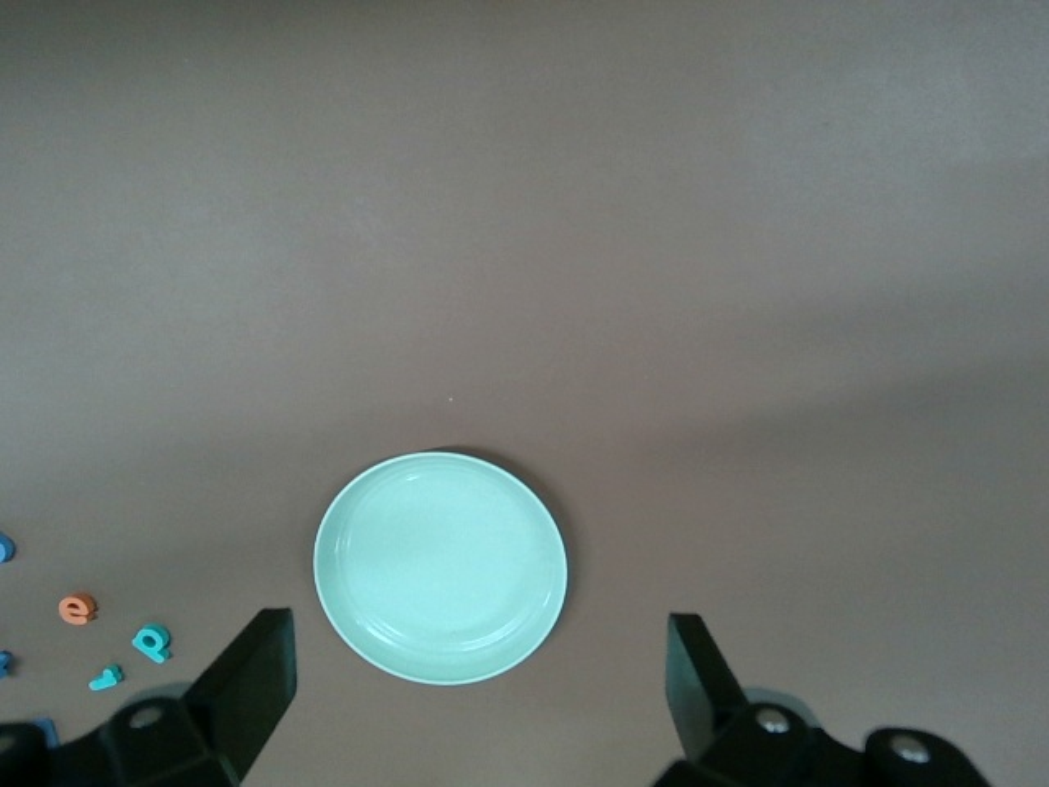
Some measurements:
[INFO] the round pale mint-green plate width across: 20cm.
